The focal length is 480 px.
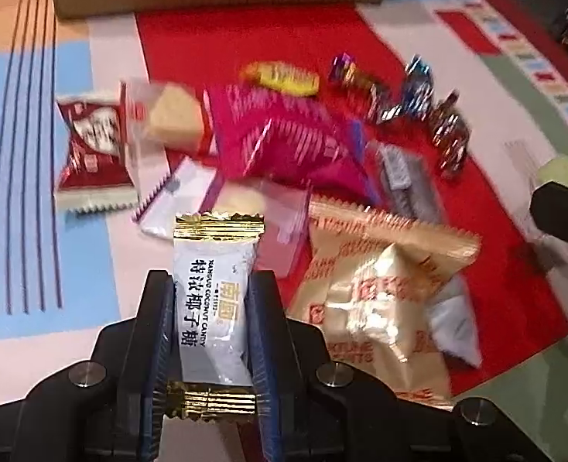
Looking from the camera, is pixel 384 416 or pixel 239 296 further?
pixel 239 296

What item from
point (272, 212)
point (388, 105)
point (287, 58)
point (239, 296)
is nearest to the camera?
point (239, 296)

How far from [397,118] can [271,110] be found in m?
0.07

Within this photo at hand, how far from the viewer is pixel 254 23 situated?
28.4cm

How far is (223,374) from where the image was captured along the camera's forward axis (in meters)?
0.12

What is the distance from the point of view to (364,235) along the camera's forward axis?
0.15 meters

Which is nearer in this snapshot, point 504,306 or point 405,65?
point 504,306

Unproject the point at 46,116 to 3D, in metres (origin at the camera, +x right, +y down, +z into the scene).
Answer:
(-0.116, -0.055, 0.209)

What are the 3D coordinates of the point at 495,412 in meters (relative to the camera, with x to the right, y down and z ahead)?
(0.038, 0.033, 0.074)

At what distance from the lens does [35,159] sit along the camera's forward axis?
193mm

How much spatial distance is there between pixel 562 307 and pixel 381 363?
11.9 cm

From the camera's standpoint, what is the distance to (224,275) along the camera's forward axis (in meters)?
0.13

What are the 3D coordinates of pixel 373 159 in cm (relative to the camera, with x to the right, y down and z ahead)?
(4.2, -3.2, 21.7)

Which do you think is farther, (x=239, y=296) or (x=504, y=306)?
(x=504, y=306)

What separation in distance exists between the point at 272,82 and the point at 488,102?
152 millimetres

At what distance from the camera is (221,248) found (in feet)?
0.42

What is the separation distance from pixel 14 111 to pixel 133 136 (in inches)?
2.85

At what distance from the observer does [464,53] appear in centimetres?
30.9

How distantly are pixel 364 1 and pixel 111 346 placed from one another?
12.24 inches

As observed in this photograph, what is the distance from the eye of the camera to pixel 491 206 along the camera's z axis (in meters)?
0.23

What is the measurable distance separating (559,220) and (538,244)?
2.71 inches

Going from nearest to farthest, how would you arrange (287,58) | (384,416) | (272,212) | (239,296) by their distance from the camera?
(384,416) < (239,296) < (272,212) < (287,58)

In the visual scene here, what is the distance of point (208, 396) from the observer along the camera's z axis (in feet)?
0.35
